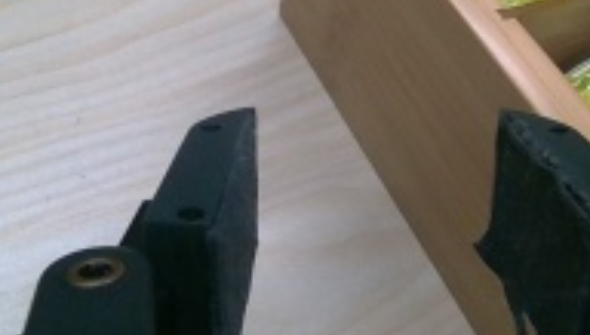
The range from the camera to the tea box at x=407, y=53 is 17 cm.
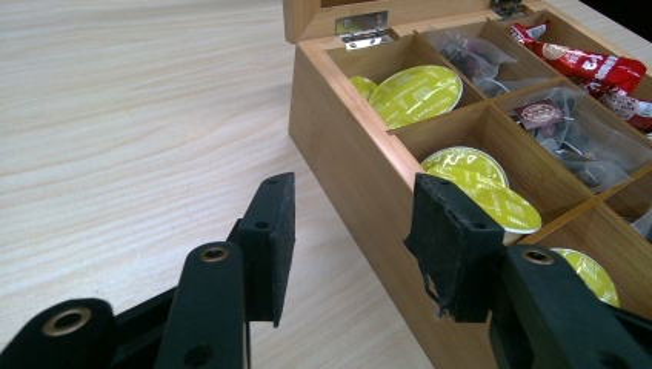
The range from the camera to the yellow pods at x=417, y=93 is 19 cm.
